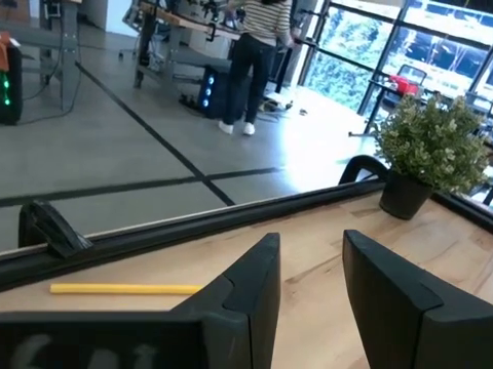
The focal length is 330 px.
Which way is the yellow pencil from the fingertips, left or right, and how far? Left 17.1 cm.
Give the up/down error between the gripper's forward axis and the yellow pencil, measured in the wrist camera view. Down 10.9 cm.
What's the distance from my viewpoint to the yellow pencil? 26.3 cm.
